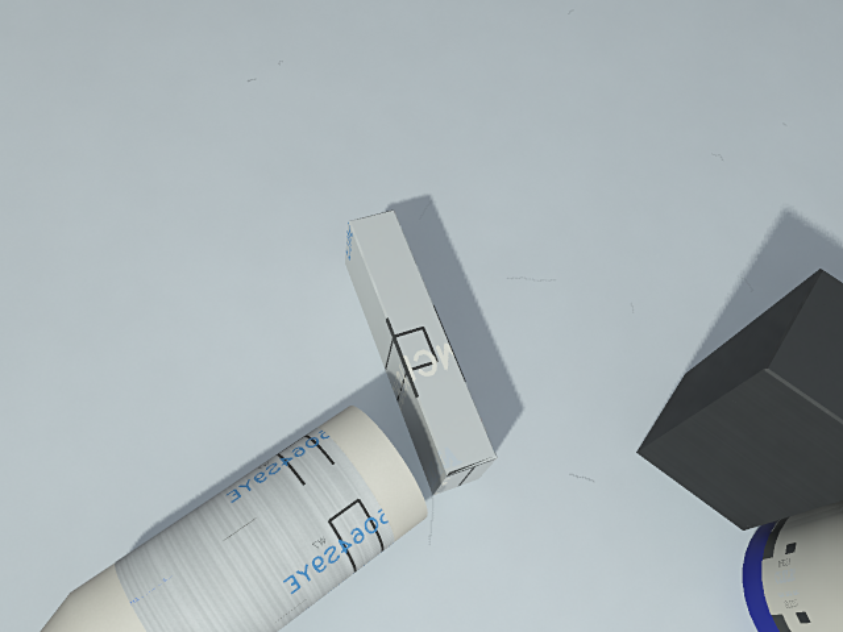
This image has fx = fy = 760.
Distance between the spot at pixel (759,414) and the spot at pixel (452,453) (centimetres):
10.5
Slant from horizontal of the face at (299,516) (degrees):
4
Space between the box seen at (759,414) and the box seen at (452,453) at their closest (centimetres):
7.0
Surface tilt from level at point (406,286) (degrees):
0
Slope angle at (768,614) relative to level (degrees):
89
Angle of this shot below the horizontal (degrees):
64
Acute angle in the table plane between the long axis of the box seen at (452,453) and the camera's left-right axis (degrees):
69
